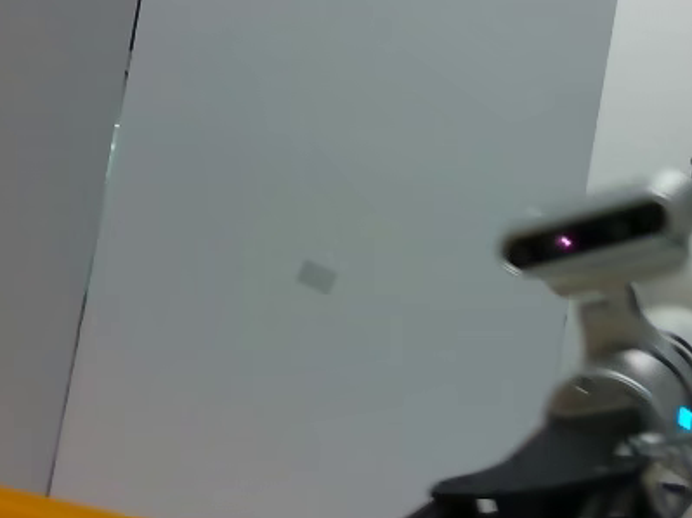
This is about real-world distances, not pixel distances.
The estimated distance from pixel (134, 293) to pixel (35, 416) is 13.0 centimetres.
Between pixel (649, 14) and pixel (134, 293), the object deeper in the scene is pixel (649, 14).
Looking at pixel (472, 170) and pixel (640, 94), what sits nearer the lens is pixel (472, 170).
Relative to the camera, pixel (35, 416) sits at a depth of 86.2 centimetres.
